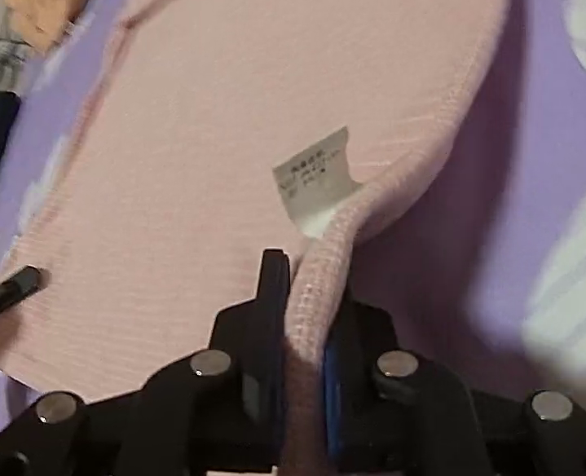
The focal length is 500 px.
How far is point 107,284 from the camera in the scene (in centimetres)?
27.5

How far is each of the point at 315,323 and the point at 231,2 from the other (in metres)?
0.242

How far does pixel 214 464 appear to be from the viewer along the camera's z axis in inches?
2.96

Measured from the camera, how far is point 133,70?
14.54 inches

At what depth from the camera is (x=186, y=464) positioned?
0.064 metres

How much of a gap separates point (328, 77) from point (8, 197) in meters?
0.632

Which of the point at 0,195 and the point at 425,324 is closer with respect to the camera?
the point at 425,324

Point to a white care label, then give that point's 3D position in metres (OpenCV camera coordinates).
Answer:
(316, 178), at (0.008, -0.020, 0.165)

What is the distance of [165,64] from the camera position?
32.1 cm

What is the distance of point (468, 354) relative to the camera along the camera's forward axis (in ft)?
0.401

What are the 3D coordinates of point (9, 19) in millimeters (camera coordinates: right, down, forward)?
(-705, -499, 993)

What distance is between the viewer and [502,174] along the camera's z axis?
12.7 centimetres

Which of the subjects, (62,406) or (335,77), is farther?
(335,77)

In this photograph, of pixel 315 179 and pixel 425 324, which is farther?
pixel 315 179

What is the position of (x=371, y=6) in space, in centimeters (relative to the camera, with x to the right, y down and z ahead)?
(3.1, -8.9, 17.9)

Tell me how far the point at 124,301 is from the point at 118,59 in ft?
0.853

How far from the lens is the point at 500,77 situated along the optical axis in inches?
5.28

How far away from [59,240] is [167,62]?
0.534 ft
